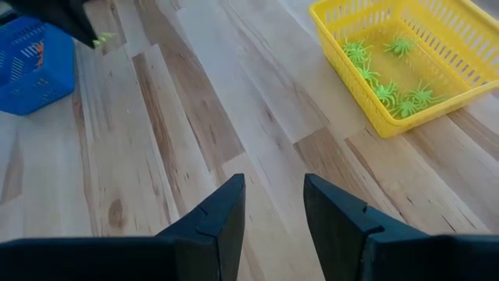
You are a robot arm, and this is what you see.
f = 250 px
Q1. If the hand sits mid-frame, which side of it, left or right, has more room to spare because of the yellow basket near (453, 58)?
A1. Left

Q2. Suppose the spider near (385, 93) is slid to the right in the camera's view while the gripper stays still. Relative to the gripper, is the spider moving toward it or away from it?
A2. Away from it

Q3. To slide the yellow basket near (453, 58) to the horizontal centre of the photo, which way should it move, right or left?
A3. Left

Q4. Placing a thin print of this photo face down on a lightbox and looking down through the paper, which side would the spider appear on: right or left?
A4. Left

